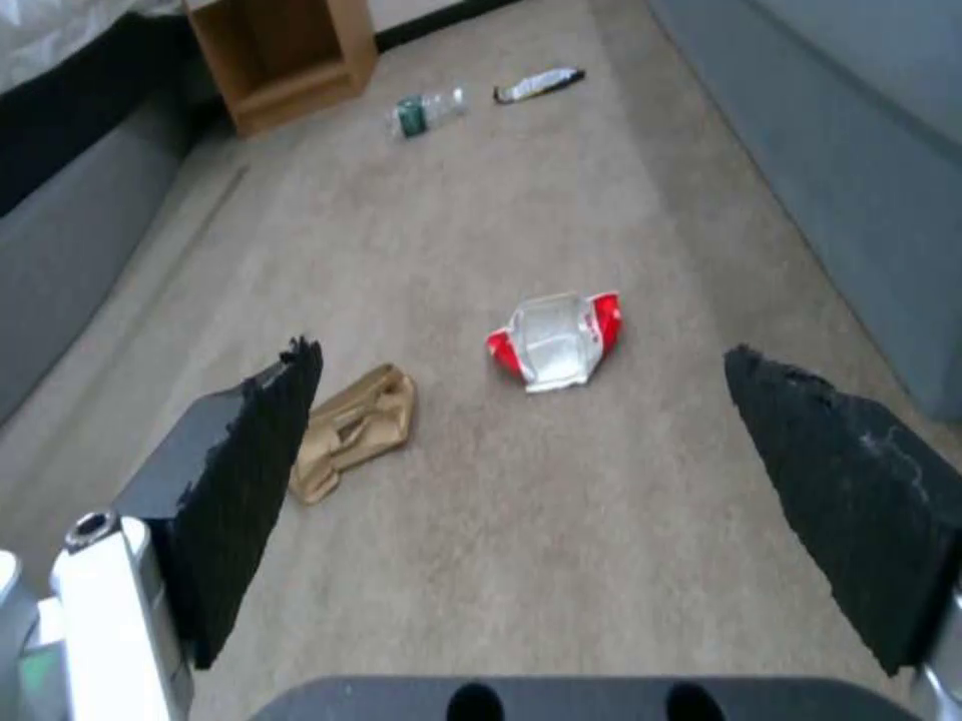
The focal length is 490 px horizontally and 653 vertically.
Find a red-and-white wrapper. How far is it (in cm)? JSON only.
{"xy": [552, 343], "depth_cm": 54.4}
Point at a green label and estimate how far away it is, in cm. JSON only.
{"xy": [412, 118], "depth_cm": 109.7}
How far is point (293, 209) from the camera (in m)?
1.057
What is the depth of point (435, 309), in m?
0.697
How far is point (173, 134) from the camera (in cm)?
147.5
